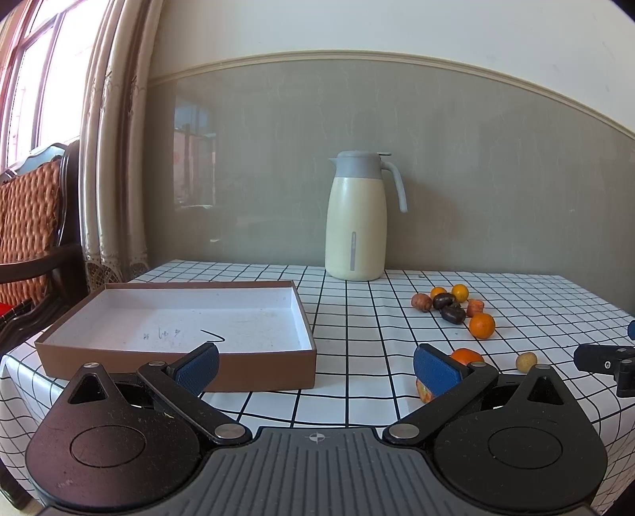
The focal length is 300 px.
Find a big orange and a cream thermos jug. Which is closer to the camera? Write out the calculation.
Big orange: pixel (481, 325), depth ≈ 36.9 cm
Cream thermos jug: pixel (356, 217), depth ≈ 59.0 cm
Comparison: 36.9 < 59.0
Answer: big orange
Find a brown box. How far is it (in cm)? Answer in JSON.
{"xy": [124, 326], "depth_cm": 37.1}
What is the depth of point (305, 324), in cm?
32.8
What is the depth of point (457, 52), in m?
0.584
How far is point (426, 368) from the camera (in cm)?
12.0
